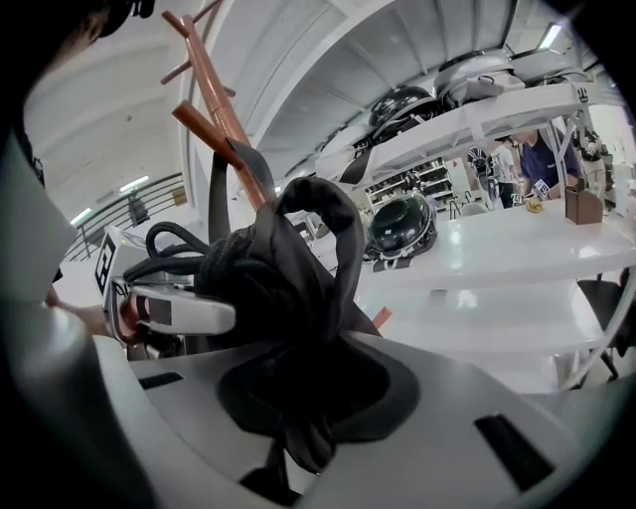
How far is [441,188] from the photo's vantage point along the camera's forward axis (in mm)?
3796

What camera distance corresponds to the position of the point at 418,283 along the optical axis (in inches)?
18.72

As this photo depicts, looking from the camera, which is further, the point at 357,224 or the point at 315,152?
the point at 315,152

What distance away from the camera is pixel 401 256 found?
576mm

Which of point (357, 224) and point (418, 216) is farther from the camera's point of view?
point (418, 216)

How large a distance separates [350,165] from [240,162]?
13.79 inches

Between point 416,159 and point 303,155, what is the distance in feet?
2.932

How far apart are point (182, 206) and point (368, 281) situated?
4.316 metres

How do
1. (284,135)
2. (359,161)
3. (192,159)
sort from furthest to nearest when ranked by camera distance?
(192,159) → (284,135) → (359,161)

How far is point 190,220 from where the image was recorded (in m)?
2.891

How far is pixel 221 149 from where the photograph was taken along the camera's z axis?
4.95 inches

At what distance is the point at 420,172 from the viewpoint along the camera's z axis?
3.820m

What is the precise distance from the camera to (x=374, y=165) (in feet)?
1.225

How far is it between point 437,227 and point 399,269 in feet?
1.506

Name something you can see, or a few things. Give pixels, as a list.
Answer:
- flat black strap (220,184)
- black backpack (264,283)
- brown wooden coat rack (211,84)

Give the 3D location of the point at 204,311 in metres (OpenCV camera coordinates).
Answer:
(-0.077, 0.037, 0.083)

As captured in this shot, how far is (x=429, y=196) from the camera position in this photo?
12.995 feet

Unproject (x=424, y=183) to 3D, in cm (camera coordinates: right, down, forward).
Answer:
(332.1, -233.8, 393.6)
